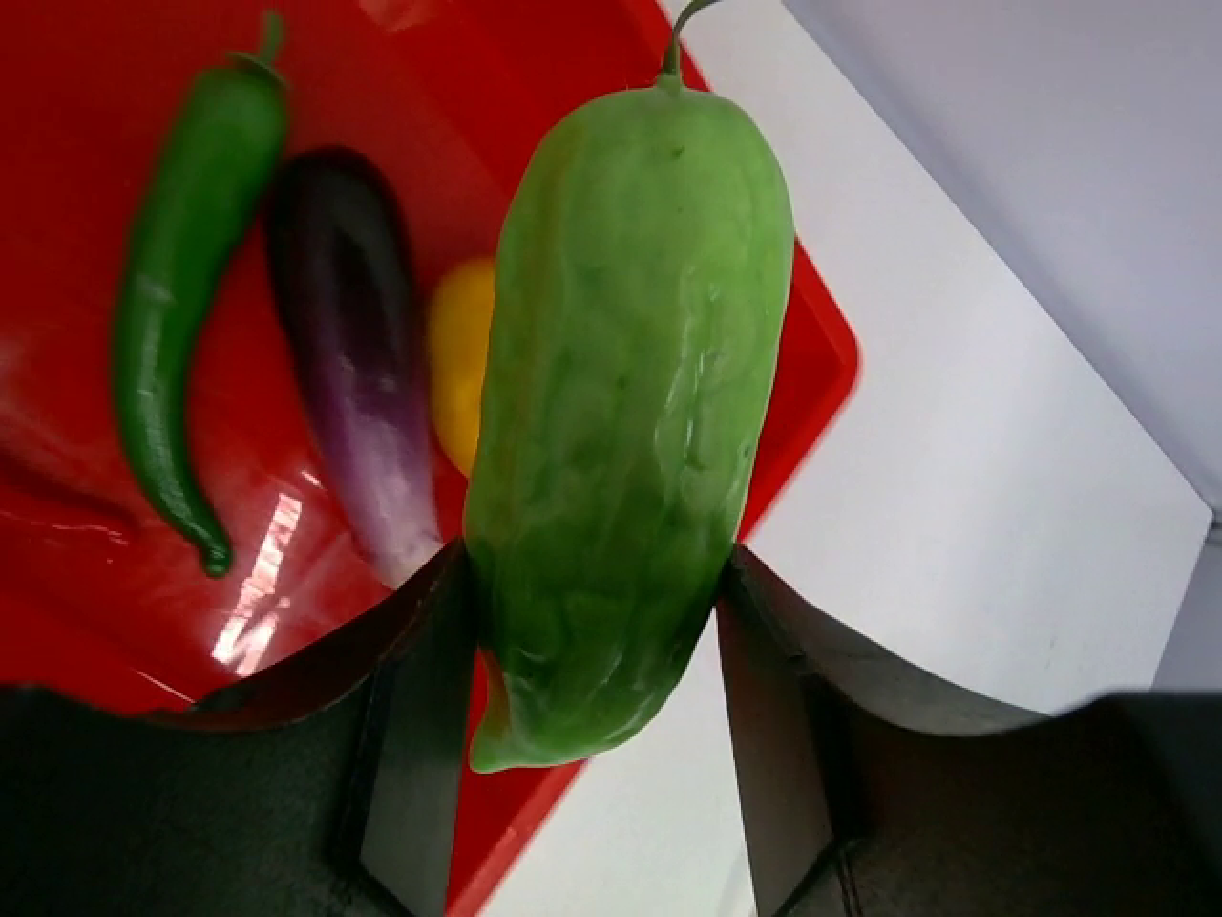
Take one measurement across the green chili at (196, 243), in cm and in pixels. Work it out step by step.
True span ≈ 13.7 cm
Edge pixels: (162, 515), (219, 68)
Span in the image = sqrt((219 - 162)^2 + (515 - 68)^2) = 451 px
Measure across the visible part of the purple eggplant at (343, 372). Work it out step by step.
True span ≈ 4.1 cm
Edge pixels: (299, 383), (425, 353)
Span in the image = sqrt((425 - 299)^2 + (383 - 353)^2) = 130 px
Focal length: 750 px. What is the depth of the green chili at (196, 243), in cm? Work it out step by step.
Depth = focal length * true span / span in the image = 750 * 13.7 / 451 = 22.8 cm
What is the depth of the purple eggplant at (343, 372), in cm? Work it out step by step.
Depth = focal length * true span / span in the image = 750 * 4.1 / 130 = 23.7 cm
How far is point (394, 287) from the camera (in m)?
0.237
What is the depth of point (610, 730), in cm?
13.2
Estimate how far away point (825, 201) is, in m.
0.401
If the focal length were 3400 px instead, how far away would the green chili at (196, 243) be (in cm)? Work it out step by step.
Depth = focal length * true span / span in the image = 3400 * 13.7 / 451 = 103.3 cm
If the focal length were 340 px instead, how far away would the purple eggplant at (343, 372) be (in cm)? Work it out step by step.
Depth = focal length * true span / span in the image = 340 * 4.1 / 130 = 10.7 cm
